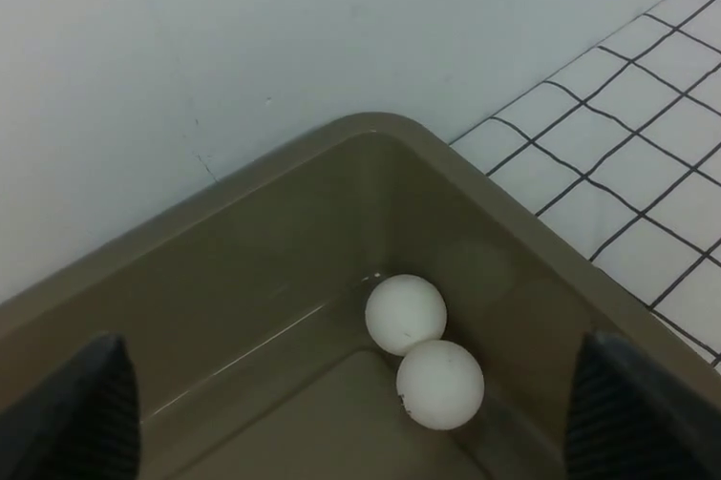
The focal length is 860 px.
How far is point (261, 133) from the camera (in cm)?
41.7
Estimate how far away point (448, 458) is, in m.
0.40
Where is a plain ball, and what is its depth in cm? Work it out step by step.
Position in the image: (404, 308)
Opposite edges: (368, 329), (440, 295)
Size in pixels = √((440 - 368)² + (329 - 295)²) = 80 px
Actual size ≈ 3.9 cm
Distance from the camera = focal length · actual size / size in pixels = 860 · 3.9 / 80 = 41.9 cm
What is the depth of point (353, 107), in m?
0.45
